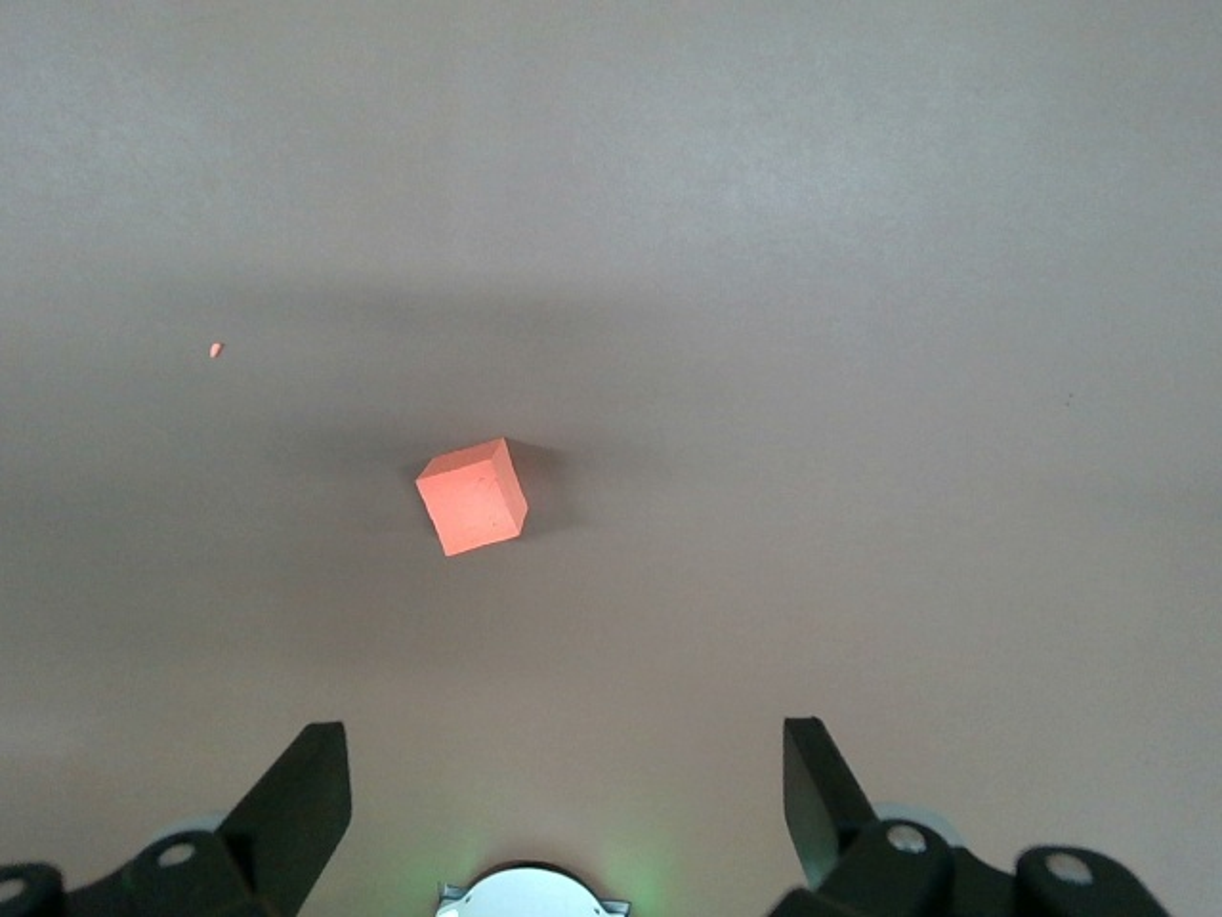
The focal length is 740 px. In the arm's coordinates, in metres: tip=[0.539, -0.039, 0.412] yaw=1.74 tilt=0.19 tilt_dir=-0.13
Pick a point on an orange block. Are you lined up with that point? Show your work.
Orange block: at (472, 495)
Going straight down, the gripper lands at: (626, 382)
Offset right in the image ≈ -0.107 m
Offset up in the image ≈ -0.071 m
Image right, in the arm's axes = (cos(yaw), sin(yaw)) = (cos(1.74), sin(1.74)) = (-0.168, 0.986)
Image up, in the arm's axes = (-sin(yaw), cos(yaw)) = (-0.986, -0.168)
Move = offset right × image right + offset up × image up = -0.107 × (-0.168, 0.986) + (-0.071) × (-0.986, -0.168) = (0.088, -0.094) m
Target = tip + move = (0.539, -0.039) + (0.088, -0.094) = (0.627, -0.133) m
Distance to move = √(0.088² + (-0.094)²) = 0.129 m
Lined up (within 0.02 m)? 0.129 ≥ 0.02, so no
